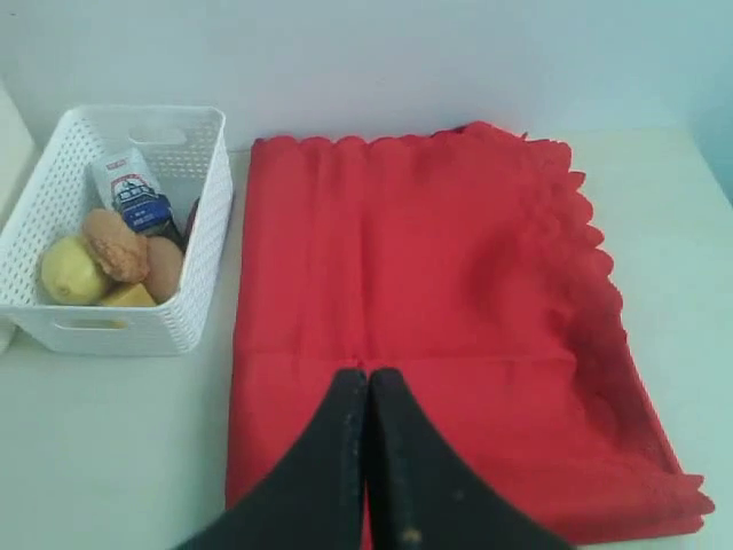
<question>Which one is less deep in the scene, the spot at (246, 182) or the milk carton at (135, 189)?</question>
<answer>The milk carton at (135, 189).</answer>
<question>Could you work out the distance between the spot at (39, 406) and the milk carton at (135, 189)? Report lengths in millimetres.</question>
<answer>~193 mm.</answer>
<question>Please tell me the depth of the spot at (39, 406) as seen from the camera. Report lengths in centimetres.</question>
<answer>~44.1 cm.</answer>
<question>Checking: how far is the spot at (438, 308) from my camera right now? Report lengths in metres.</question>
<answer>~0.475 m.</answer>
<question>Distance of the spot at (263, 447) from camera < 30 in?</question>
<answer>Yes.</answer>
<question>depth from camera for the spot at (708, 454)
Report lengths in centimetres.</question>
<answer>~40.8 cm.</answer>
